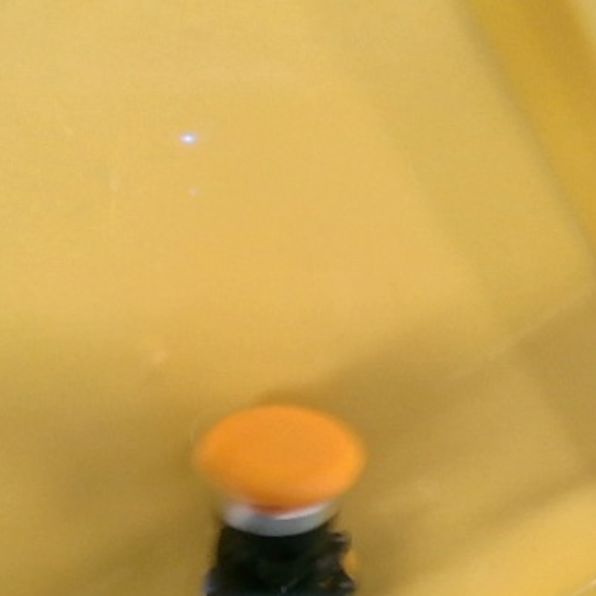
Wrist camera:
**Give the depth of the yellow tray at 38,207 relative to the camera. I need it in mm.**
170 mm.

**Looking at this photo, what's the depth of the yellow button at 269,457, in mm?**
I'd estimate 162 mm.

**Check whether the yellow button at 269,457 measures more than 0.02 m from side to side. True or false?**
True.

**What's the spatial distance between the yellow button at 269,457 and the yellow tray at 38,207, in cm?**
The distance is about 8 cm.

